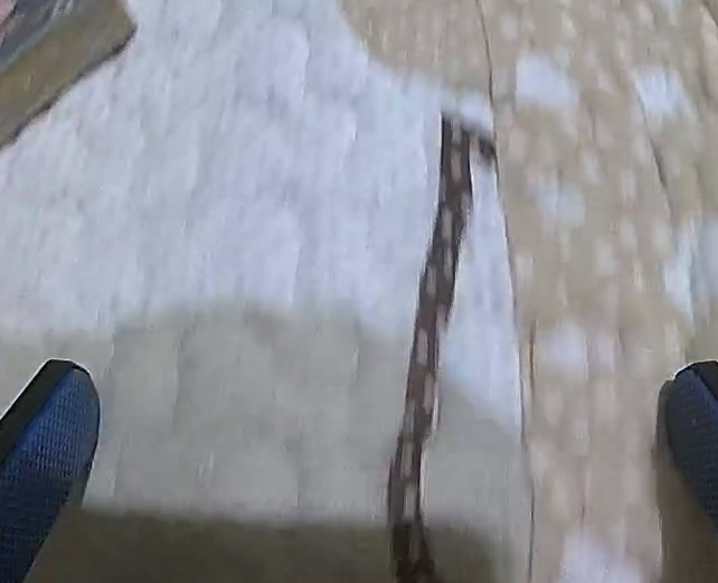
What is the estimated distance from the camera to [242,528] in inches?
4.35

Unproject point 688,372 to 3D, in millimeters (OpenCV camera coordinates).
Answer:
(52, 15, 102)

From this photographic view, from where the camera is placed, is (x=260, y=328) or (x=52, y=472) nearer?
(x=52, y=472)

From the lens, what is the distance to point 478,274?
0.120 m

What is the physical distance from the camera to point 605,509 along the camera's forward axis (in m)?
0.105

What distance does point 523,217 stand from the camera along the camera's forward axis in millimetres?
123

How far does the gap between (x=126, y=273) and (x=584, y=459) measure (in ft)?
0.294

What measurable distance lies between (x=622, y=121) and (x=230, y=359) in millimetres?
88

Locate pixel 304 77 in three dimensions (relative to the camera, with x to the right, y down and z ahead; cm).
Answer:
(-1.2, -4.4, 13.8)

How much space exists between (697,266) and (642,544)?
0.050m

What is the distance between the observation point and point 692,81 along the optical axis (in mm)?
127

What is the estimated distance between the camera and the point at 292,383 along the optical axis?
11.8 cm

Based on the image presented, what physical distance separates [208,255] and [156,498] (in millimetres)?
46

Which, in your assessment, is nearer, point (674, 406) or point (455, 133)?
point (674, 406)

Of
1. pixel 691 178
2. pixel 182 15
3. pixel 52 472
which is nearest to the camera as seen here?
pixel 52 472

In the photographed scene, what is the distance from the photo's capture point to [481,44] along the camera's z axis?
0.446ft

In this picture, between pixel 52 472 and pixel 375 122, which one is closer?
pixel 52 472

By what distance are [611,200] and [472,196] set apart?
1.04 inches

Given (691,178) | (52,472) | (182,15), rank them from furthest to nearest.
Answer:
(182,15)
(691,178)
(52,472)

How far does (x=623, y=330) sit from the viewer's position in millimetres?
114

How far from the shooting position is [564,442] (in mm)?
109

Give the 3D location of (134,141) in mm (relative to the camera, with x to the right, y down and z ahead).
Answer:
(-48, -30, 138)
